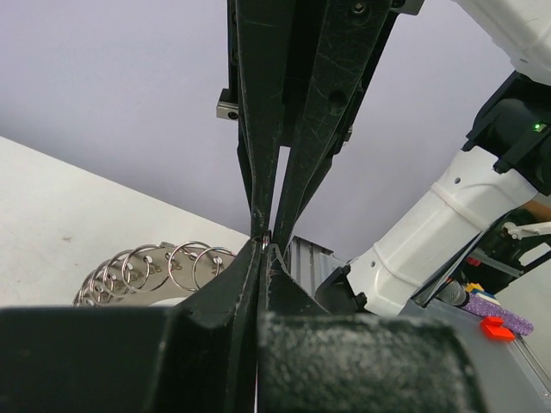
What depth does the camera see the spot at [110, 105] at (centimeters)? 61.3 centimeters
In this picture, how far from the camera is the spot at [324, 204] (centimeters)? 67.6 centimeters
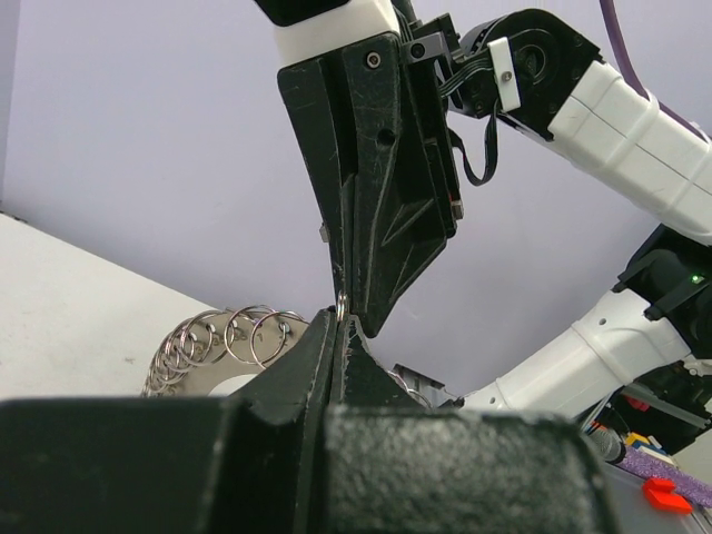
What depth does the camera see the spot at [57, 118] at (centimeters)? 68.4 centimeters
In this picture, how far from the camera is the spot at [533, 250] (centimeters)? 65.3 centimeters
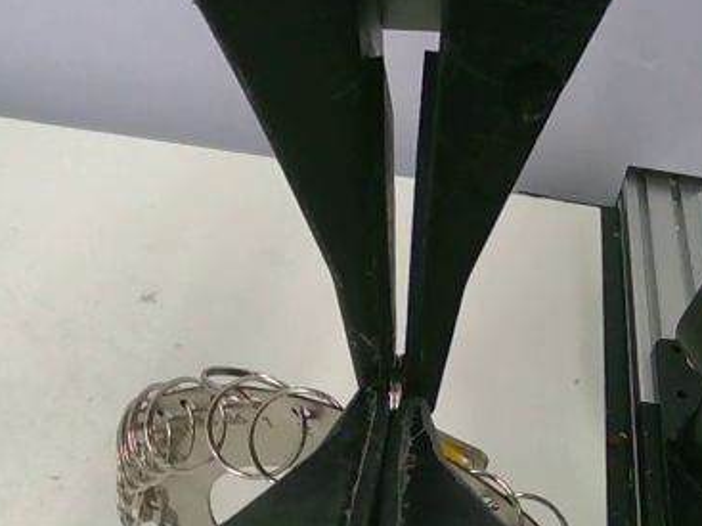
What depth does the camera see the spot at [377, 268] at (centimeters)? 12.7 centimeters
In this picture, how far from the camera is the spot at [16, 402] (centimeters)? 46.7 centimeters
